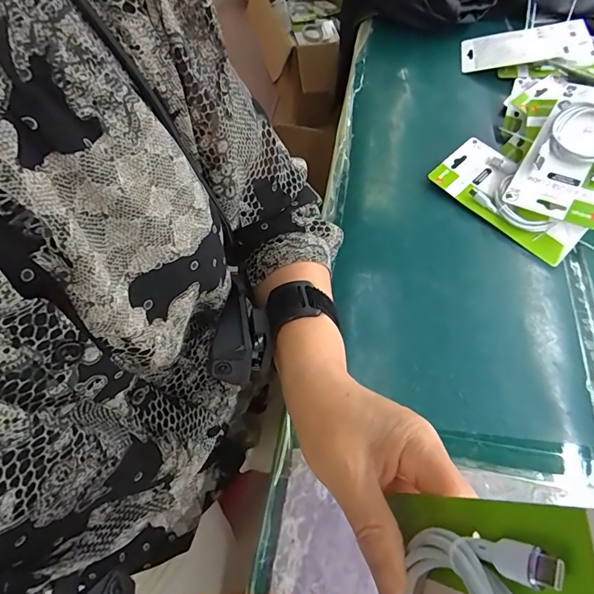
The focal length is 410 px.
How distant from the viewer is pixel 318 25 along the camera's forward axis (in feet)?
5.327

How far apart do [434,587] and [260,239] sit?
247mm

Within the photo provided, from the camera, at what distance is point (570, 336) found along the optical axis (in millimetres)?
411

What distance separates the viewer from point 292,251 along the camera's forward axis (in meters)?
0.323

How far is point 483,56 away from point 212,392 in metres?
0.665

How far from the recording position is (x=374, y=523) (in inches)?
7.86

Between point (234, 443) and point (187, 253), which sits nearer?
point (187, 253)

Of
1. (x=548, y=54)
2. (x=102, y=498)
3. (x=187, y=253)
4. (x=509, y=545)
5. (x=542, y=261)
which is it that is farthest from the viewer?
(x=548, y=54)

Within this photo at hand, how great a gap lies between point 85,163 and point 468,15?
76.5 centimetres

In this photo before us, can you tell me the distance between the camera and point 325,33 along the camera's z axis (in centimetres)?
163.3

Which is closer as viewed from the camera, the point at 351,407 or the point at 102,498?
the point at 351,407

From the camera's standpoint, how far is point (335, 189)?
1.645 ft

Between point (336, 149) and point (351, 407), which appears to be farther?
point (336, 149)

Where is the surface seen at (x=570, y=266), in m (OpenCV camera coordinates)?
(0.304, -0.035, 0.448)

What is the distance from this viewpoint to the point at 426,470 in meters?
0.197

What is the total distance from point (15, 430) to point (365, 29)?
0.779 metres

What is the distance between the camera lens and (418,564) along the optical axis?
183mm

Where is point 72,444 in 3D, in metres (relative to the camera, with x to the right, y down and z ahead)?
(-0.112, 0.073, 0.216)

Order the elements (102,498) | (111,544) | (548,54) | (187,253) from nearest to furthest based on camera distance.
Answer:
(187,253)
(102,498)
(111,544)
(548,54)

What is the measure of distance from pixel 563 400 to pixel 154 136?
0.404 metres

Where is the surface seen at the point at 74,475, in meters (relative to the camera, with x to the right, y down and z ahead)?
(-0.116, 0.092, 0.227)

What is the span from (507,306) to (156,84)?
38.5 cm

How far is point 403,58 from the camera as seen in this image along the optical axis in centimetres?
69.1
